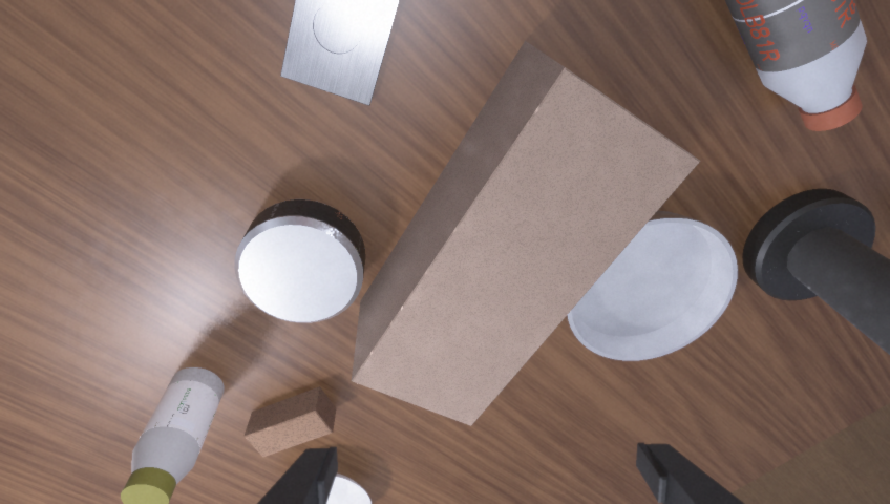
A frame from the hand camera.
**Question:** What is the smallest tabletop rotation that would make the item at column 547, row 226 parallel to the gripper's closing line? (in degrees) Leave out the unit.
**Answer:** 58

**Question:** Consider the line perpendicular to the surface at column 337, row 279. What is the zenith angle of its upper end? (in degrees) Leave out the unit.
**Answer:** 0

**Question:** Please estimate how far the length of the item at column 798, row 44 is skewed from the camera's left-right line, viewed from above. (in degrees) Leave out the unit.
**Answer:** 51

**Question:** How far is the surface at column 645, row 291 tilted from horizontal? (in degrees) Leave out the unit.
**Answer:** 0

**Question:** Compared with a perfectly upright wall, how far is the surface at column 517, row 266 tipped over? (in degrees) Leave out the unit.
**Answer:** 90

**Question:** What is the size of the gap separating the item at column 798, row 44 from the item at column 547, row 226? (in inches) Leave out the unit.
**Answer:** 2.7

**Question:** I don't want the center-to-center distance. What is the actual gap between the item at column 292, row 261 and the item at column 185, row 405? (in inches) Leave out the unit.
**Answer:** 4.0

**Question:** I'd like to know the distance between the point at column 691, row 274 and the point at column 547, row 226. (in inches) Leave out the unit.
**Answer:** 7.6

